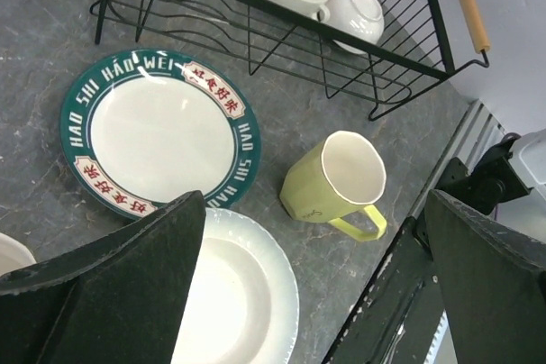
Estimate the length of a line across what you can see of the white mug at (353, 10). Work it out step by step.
Actual span ≈ 9.6 cm
Edges: (328, 0), (384, 23)
Span in pixels = sqrt((384 - 328)^2 + (23 - 0)^2) = 61 px
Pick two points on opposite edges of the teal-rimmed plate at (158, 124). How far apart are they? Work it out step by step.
Actual span ≈ 19.8 cm
Edges: (61, 142), (255, 119)
Span in pixels = sqrt((255 - 61)^2 + (142 - 119)^2) = 195 px
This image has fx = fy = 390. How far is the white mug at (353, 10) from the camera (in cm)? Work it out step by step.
Distance = focal length * actual span / span in pixels = 390 * 9.6 / 61 = 61.4 cm
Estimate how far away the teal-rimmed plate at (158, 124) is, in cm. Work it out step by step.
Distance = focal length * actual span / span in pixels = 390 * 19.8 / 195 = 39.6 cm
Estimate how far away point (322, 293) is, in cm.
45.1
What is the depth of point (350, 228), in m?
0.445
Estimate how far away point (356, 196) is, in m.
0.416
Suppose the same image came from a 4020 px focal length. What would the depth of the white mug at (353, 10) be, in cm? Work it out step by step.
Distance = focal length * actual span / span in pixels = 4020 * 9.6 / 61 = 632.7 cm
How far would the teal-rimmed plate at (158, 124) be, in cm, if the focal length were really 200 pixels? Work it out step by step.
Distance = focal length * actual span / span in pixels = 200 * 19.8 / 195 = 20.3 cm
